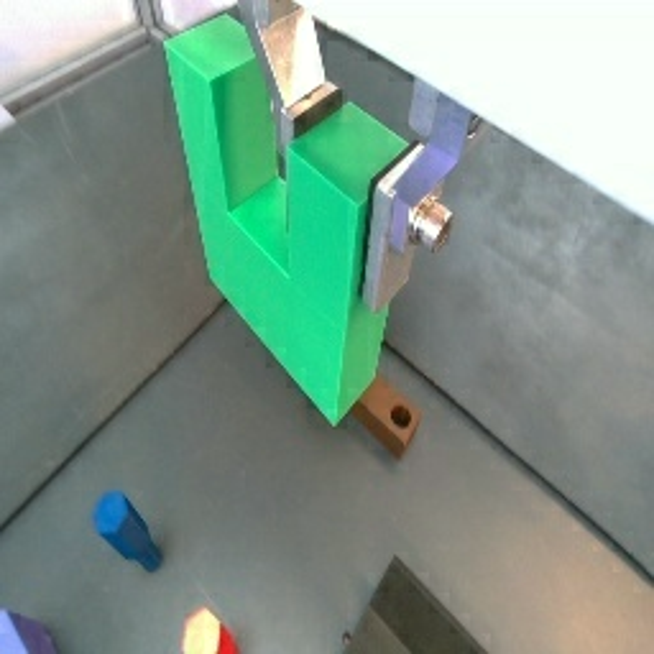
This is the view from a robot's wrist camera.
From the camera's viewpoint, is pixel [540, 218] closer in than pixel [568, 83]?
no
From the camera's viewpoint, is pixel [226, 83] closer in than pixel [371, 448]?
yes
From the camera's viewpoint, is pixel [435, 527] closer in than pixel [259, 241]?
no
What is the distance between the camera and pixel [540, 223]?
About 288 mm.
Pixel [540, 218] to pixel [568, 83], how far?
256 mm or so.
